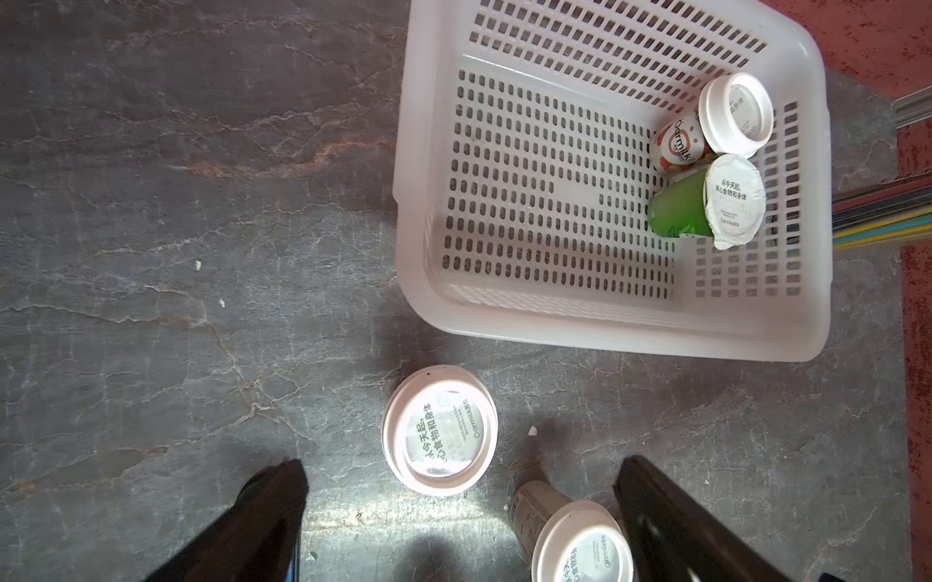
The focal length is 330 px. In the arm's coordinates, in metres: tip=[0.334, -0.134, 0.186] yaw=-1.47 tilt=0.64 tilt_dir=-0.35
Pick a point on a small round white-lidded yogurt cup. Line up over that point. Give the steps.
Small round white-lidded yogurt cup: pixel (441, 415)
Where the gripper would land: (411, 400)
Gap right in the image ~ 0.022 m
Gap up in the image ~ -0.013 m
Image right, in the arm's axes = (cos(yaw), sin(yaw)) = (cos(-1.47), sin(-1.47)) = (0.101, -0.995)
Image up, in the arm's axes = (-sin(yaw), cos(yaw)) = (0.995, 0.101)
Move = gap right * image right + gap up * image up = 0.022 * (0.101, -0.995) + (-0.013) * (0.995, 0.101) = (-0.011, -0.023) m
Target = tip + move = (0.334, -0.134) + (-0.011, -0.023) = (0.323, -0.157) m
Distance to move = sqrt((-0.011)**2 + (-0.023)**2) = 0.025 m
Lined up before the move (within 0.02 m)? 0.025 >= 0.02, so no
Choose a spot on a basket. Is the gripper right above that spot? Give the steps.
Basket: pixel (541, 88)
Where the gripper would land: (411, 400)
Gap right in the image ~ 0.132 m
Gap up in the image ~ 0.251 m
Image right, in the arm's axes = (cos(yaw), sin(yaw)) = (cos(-1.47), sin(-1.47)) = (0.101, -0.995)
Image up, in the arm's axes = (-sin(yaw), cos(yaw)) = (0.995, 0.101)
Move = gap right * image right + gap up * image up = 0.132 * (0.101, -0.995) + 0.251 * (0.995, 0.101) = (0.263, -0.106) m
Target = tip + move = (0.334, -0.134) + (0.263, -0.106) = (0.597, -0.240) m
Distance to move = sqrt(0.263**2 + (-0.106)**2) = 0.284 m
Lined up (within 0.02 m)? 0.284 >= 0.02, so no
